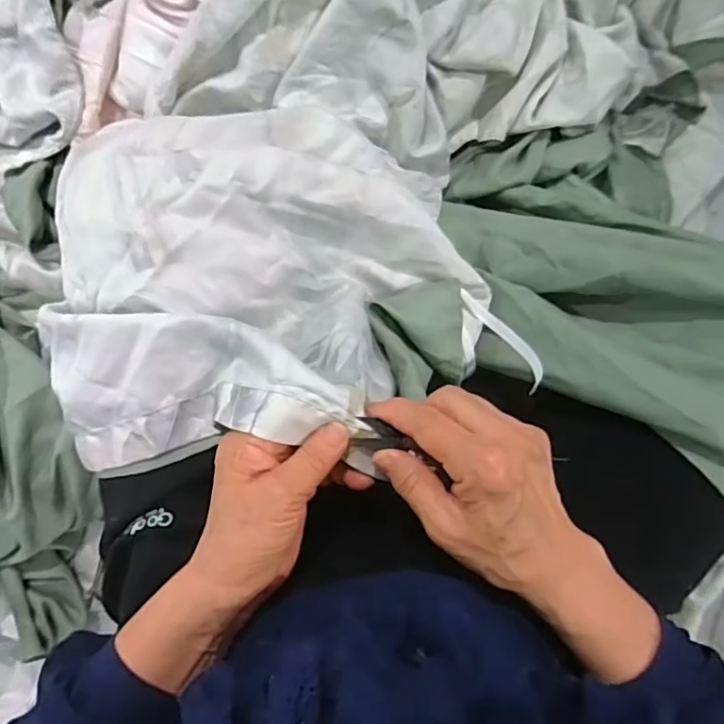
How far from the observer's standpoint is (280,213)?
40.1 cm

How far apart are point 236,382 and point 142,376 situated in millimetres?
68

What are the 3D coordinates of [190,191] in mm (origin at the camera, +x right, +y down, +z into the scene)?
(-116, -115, 375)

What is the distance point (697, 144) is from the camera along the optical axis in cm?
74.5

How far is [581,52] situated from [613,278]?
0.404 m

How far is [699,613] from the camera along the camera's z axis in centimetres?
74.9

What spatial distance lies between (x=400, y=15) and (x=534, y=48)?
0.598 ft

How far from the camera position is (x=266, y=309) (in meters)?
0.407

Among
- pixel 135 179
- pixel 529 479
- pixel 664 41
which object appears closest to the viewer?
pixel 529 479

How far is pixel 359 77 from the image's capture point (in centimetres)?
63.7

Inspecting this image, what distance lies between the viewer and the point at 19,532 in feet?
2.166

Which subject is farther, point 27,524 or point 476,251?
point 27,524

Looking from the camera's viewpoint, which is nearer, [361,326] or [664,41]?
[361,326]

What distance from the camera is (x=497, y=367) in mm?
455

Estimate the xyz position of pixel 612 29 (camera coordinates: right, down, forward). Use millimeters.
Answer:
(303, -403, 672)

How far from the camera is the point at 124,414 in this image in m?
0.383

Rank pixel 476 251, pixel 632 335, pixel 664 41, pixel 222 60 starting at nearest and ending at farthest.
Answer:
pixel 632 335 → pixel 476 251 → pixel 222 60 → pixel 664 41

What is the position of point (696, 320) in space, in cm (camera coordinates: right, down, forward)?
(25.0, -3.1, 41.4)

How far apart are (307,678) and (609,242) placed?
41.0 centimetres

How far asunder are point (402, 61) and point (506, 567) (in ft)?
1.830

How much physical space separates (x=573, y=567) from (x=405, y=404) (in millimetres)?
128

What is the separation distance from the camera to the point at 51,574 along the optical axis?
735 millimetres

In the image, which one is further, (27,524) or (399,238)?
(27,524)
